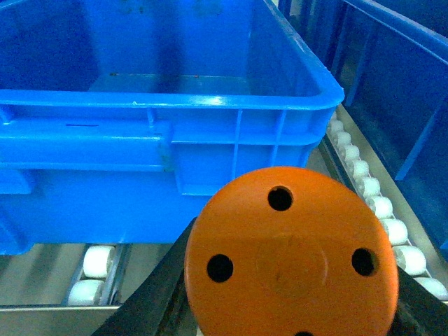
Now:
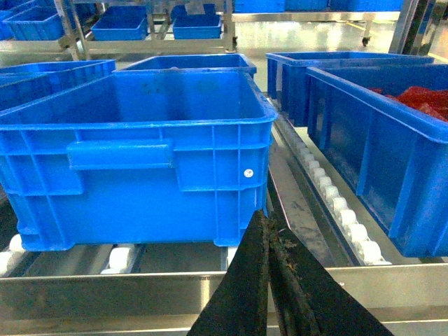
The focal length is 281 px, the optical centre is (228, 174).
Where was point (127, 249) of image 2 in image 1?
[107, 250]
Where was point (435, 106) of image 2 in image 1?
out of view
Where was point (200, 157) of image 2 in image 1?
[214, 152]
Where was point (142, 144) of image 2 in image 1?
[119, 132]
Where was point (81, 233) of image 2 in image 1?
[40, 234]
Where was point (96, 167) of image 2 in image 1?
[45, 165]
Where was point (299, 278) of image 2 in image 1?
on the gripper
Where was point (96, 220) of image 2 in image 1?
[58, 222]
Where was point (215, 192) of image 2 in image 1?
hidden
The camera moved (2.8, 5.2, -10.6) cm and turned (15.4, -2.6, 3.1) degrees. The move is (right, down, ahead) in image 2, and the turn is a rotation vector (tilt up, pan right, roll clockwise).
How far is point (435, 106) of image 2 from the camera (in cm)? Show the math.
Same point in image 1: out of view, so can't triangulate
Depth by eye: about 55.7 cm
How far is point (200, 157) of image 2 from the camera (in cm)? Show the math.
Same point in image 1: (214, 152)
Lens distortion: small
With the camera's turn undone = (214, 152) rotated by (-15.4, 2.6, -3.1) degrees = (228, 229)
Parallax in y = 229 - 157 = 72 px
Pixels from centre = 229 - 174 = 55 px
Depth = (focal length * move down - pixels from centre * move ahead) / parallax = (281 * 5.2 - 55 * (-10.6)) / 72 = (1461.2 - (-583)) / 72 = 2044.2 / 72 = 28.4 cm
